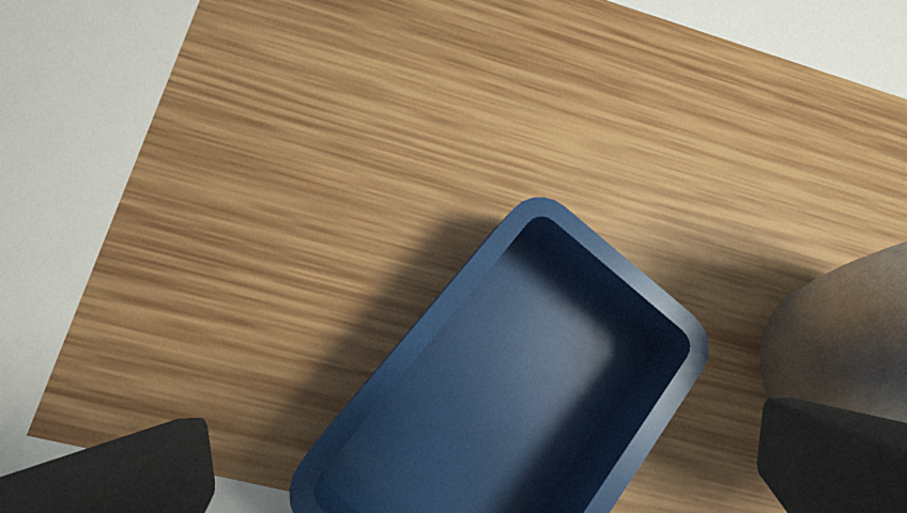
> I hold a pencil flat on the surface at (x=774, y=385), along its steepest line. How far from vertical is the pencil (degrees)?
17
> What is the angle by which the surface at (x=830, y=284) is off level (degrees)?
81
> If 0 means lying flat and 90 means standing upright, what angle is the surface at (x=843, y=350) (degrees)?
85
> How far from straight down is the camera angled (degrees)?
14
